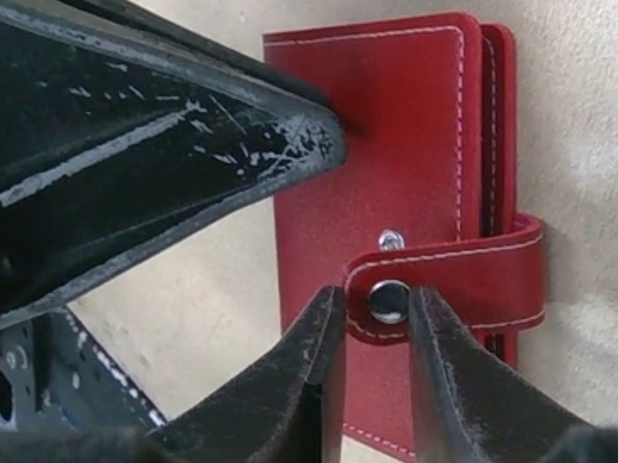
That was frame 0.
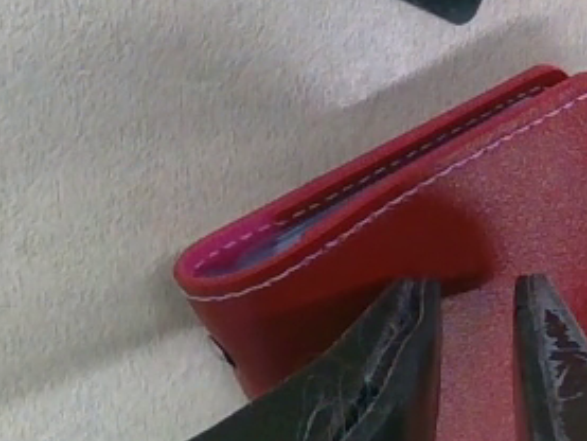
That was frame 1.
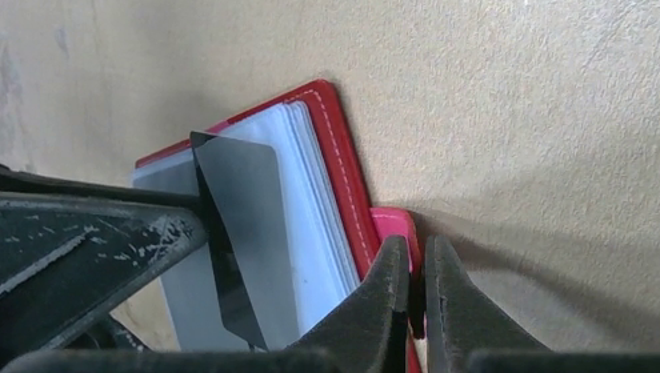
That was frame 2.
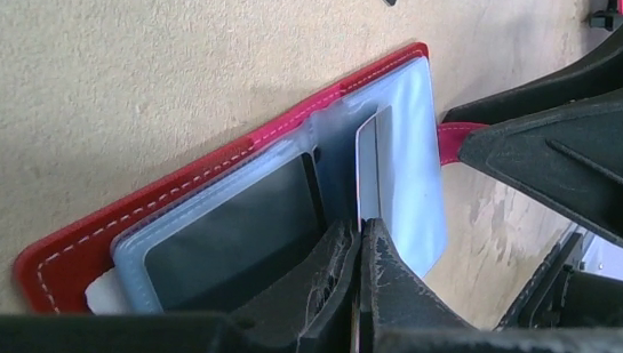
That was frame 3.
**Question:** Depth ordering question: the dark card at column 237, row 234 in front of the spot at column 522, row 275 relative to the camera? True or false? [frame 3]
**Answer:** true

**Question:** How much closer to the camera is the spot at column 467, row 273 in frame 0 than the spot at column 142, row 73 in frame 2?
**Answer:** 12.9 cm

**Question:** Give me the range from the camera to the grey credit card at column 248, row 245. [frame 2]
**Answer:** 22.1 cm

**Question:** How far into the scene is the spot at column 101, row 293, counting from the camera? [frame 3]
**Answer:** 11.0 cm

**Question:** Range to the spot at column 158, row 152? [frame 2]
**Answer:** 26.8 cm

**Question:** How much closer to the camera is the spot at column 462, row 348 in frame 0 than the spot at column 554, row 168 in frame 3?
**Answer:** 8.4 cm

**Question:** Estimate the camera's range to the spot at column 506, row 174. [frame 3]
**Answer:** 19.2 cm

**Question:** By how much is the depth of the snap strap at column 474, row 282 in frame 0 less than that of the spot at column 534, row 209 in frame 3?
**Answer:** 23.6 cm

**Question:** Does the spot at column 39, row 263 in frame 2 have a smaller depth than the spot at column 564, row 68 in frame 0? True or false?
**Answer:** false

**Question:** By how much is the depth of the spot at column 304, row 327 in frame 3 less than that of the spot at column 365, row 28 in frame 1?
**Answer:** 7.2 cm

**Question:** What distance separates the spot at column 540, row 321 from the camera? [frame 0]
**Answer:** 15.5 cm

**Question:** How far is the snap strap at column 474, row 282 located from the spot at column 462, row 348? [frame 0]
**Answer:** 4.6 cm

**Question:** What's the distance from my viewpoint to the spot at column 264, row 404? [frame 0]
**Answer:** 8.8 cm

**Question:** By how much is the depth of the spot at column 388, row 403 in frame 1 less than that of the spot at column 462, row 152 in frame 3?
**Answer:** 9.7 cm

